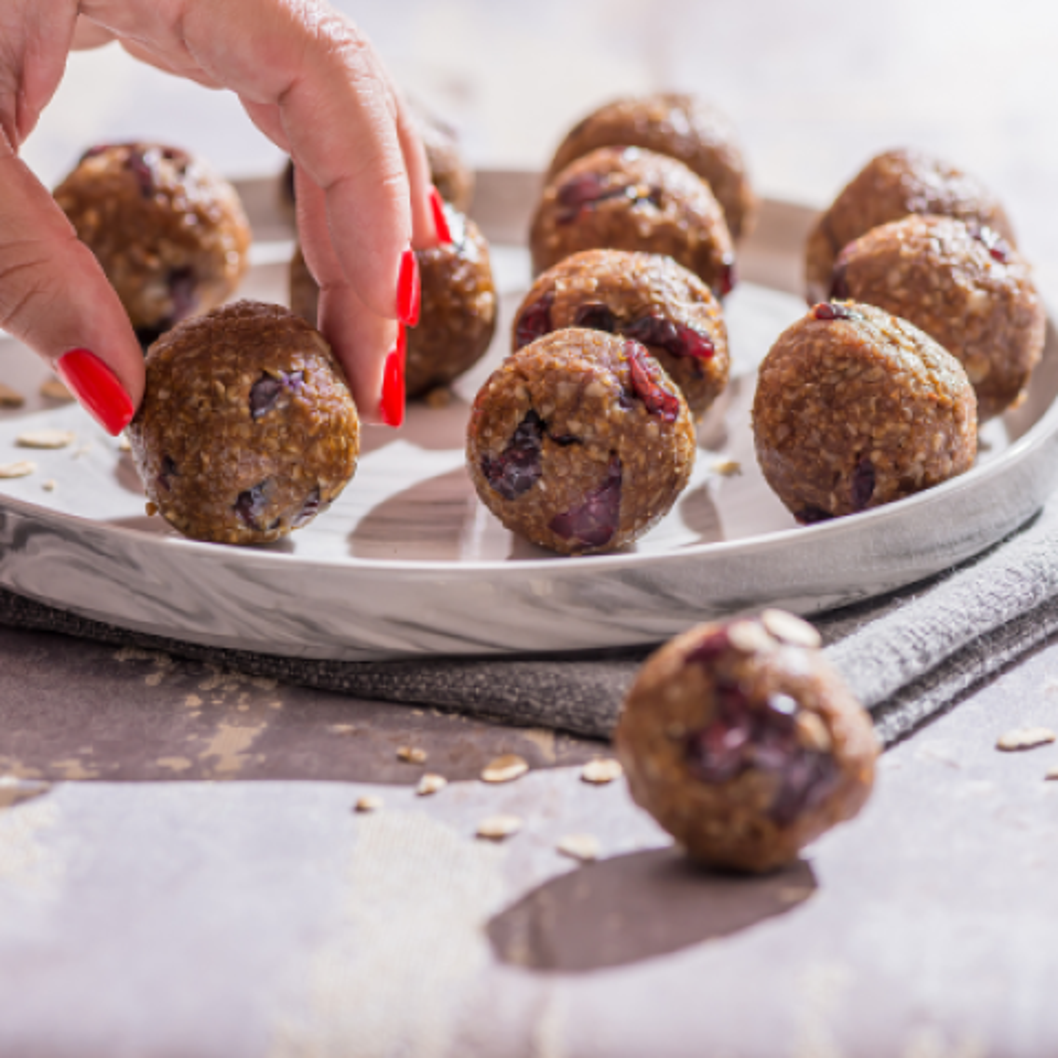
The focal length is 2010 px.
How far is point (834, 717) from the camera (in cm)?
27.0
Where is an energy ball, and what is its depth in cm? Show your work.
Pixel: (746, 741)
Endpoints: (655, 653), (834, 825)
Span in pixels = √((834 − 655)² + (825 − 653)²) = 248 px
True span ≈ 3.3 cm
Distance = focal length × true span ÷ span in pixels = 2010 × 3.3 ÷ 248 = 26.7 cm
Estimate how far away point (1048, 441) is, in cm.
34.4
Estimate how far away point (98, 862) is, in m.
0.279
